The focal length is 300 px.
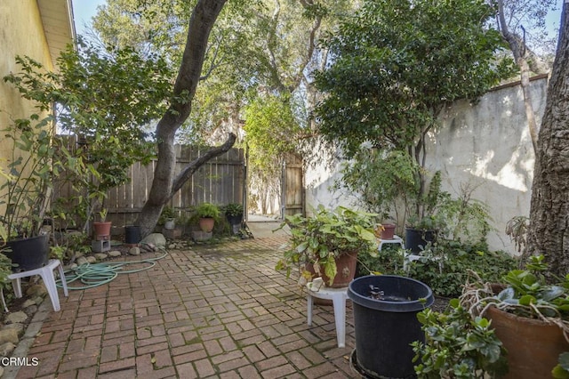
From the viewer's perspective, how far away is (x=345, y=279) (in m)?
2.13

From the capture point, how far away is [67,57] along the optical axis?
3.47 meters

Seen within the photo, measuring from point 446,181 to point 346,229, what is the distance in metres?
2.82

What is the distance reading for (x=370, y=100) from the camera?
417 centimetres

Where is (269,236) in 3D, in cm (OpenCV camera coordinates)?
(-30, 95, 601)

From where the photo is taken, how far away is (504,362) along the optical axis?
0.94 metres

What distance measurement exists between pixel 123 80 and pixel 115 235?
2.87 meters

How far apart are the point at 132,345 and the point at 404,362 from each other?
1680mm

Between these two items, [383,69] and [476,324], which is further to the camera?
[383,69]

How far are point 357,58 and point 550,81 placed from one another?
2.78 metres

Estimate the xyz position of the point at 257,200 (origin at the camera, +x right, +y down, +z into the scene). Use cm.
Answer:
(-79, 33, 866)

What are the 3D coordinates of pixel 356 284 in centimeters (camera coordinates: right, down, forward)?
(44, 58, 180)

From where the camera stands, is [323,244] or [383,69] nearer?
[323,244]

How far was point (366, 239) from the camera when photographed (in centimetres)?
209

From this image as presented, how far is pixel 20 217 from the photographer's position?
103 inches

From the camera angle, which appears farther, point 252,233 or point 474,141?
point 252,233

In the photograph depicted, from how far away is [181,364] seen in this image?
1.76 meters

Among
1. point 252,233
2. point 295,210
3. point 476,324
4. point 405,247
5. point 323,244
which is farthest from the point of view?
point 295,210

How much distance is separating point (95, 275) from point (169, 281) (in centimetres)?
90

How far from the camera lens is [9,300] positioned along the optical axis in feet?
8.06

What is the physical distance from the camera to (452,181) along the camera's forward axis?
4141 millimetres

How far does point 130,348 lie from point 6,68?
9.39 ft

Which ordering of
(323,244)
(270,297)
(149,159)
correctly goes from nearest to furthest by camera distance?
(323,244) < (270,297) < (149,159)
